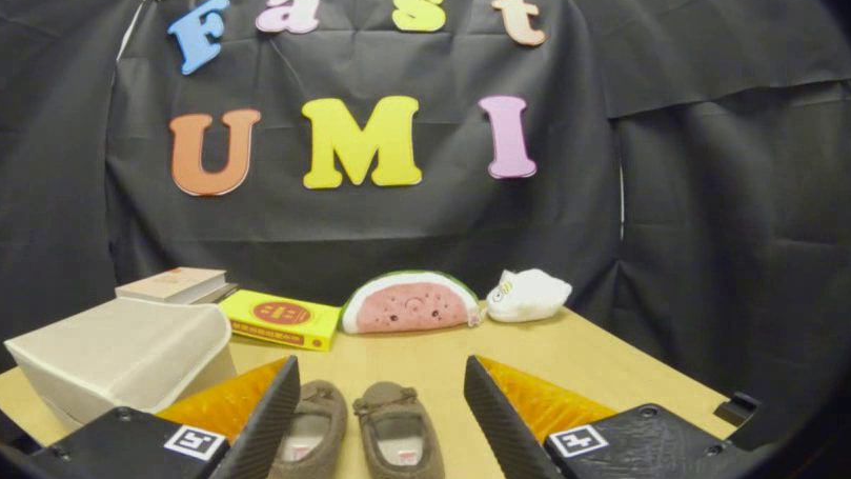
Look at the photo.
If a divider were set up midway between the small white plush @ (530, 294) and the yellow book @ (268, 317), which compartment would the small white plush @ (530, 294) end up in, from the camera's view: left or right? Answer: right
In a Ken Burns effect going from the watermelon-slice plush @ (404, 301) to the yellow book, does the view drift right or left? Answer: left
